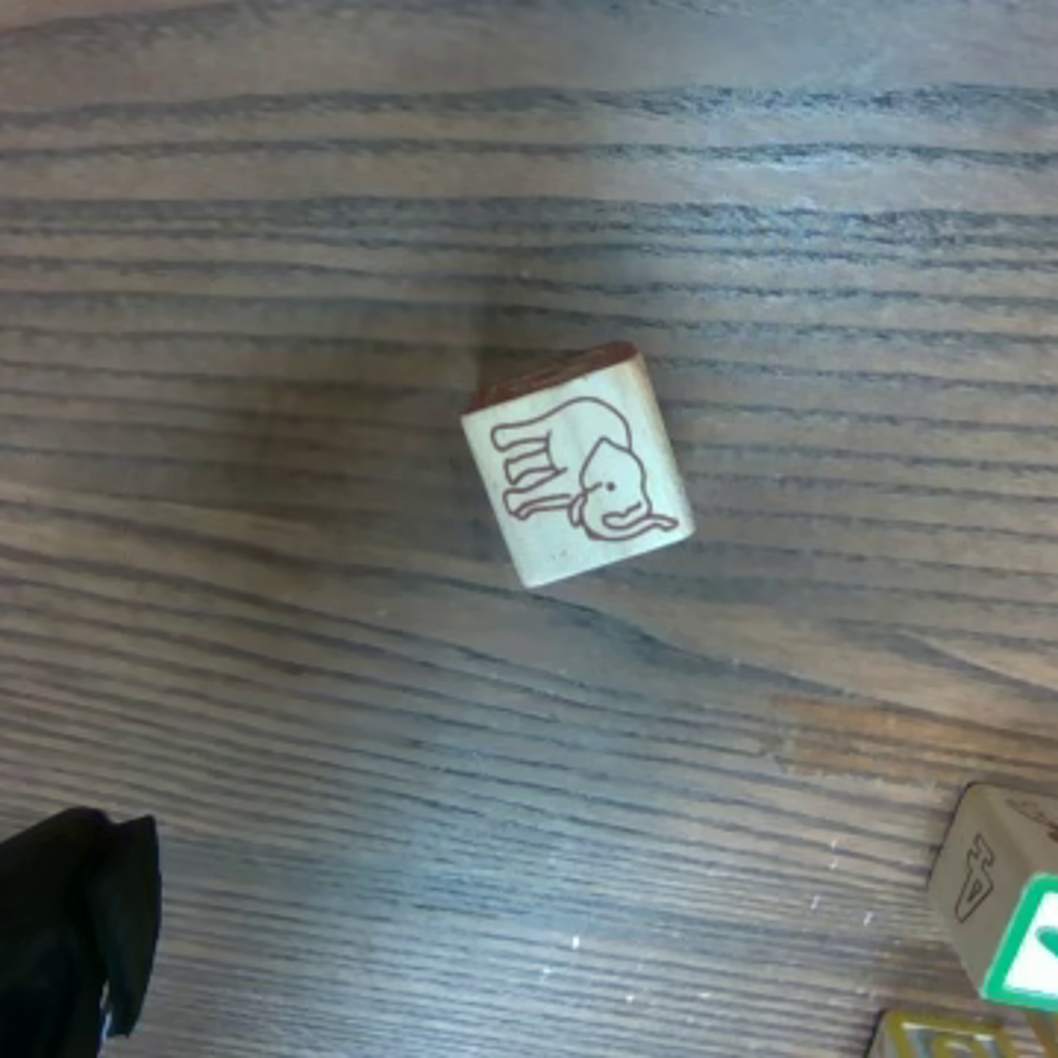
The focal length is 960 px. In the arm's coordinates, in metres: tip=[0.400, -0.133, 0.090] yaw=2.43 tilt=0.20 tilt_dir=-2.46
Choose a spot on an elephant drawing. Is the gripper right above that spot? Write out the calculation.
Elephant drawing: pixel (595, 489)
Going straight down, the gripper lands at: (572, 580)
Error right in the picture ≈ 0.003 m
Error up in the picture ≈ 0.025 m
Picture right, in the arm's axes = (cos(yaw), sin(yaw)) = (cos(2.43), sin(2.43)) = (-0.757, 0.653)
Picture up, in the arm's axes = (-sin(yaw), cos(yaw)) = (-0.653, -0.757)
Move = error right × picture right + error up × picture up = 0.003 × (-0.757, 0.653) + 0.025 × (-0.653, -0.757) = (-0.019, -0.017) m
Goal = tip + move = (0.400, -0.133) + (-0.019, -0.017) = (0.381, -0.150) m
Length of the move = √((-0.019)² + (-0.017)²) = 0.025 m
Lined up (within 0.02 m)? 0.025 ≥ 0.02, so no
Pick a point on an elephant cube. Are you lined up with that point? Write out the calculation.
Elephant cube: pixel (568, 439)
Going straight down, the gripper lands at: (572, 580)
Error right in the picture ≈ -0.002 m
Error up in the picture ≈ 0.033 m
Picture right, in the arm's axes = (cos(yaw), sin(yaw)) = (cos(2.43), sin(2.43)) = (-0.757, 0.653)
Picture up, in the arm's axes = (-sin(yaw), cos(yaw)) = (-0.653, -0.757)
Move = error right × picture right + error up × picture up = -0.002 × (-0.757, 0.653) + 0.033 × (-0.653, -0.757) = (-0.020, -0.026) m
Goal = tip + move = (0.400, -0.133) + (-0.020, -0.026) = (0.380, -0.159) m
Length of the move = √((-0.020)² + (-0.026)²) = 0.033 m
Lined up (within 0.02 m)? 0.033 ≥ 0.02, so no
